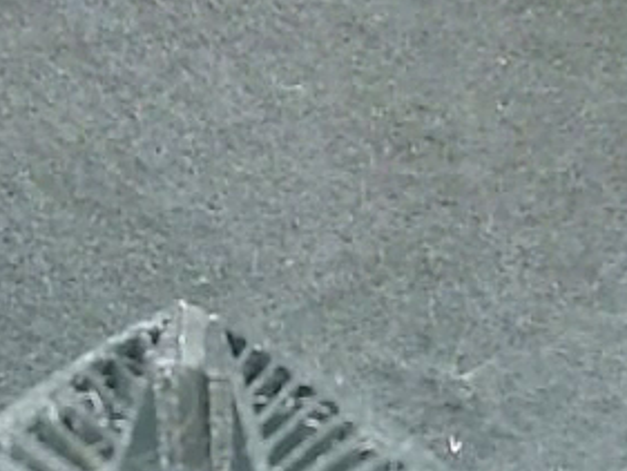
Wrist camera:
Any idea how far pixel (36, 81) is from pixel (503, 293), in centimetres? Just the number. 8
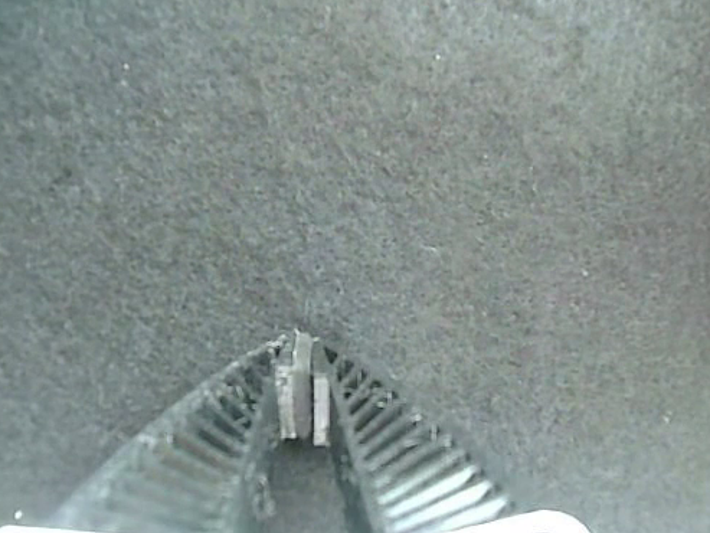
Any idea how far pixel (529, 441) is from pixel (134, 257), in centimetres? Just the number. 9
